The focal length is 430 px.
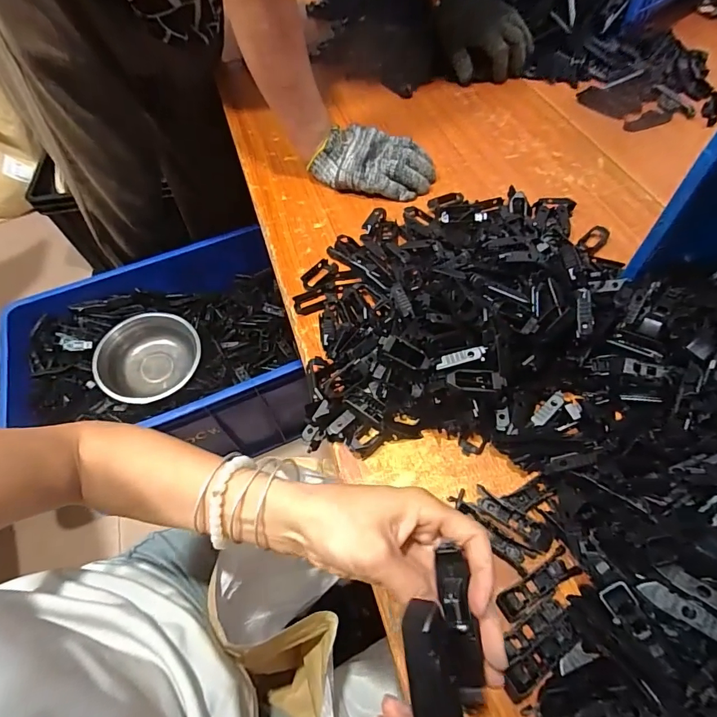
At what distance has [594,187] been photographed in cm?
58.2

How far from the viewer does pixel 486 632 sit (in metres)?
0.229

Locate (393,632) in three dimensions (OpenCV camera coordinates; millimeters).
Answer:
(26, 204, 317)

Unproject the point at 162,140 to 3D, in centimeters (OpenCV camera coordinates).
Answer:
(-39.2, -43.4, 84.8)

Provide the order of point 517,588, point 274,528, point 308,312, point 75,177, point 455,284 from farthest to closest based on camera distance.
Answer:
point 75,177
point 308,312
point 455,284
point 517,588
point 274,528

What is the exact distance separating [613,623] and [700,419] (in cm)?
16.0

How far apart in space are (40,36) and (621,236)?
0.808 meters

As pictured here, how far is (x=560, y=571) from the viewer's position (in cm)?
33.5

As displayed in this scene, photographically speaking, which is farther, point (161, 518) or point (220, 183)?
point (220, 183)

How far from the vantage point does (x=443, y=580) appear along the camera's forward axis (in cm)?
23.4

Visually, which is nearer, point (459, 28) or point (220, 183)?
point (459, 28)

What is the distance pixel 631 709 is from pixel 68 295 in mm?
1121

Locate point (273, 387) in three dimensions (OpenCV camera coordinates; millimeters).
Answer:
(-160, 55, 803)

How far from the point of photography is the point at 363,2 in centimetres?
87.5

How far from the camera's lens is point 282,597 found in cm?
46.2

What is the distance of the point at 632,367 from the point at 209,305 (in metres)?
0.923

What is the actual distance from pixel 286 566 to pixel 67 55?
2.393ft

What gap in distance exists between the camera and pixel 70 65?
59.9cm

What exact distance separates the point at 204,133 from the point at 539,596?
92.2cm

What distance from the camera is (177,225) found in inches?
46.06

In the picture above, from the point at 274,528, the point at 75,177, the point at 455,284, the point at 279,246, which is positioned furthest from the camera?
the point at 75,177

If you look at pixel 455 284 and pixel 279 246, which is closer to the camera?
pixel 455 284

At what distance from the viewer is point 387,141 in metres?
0.581
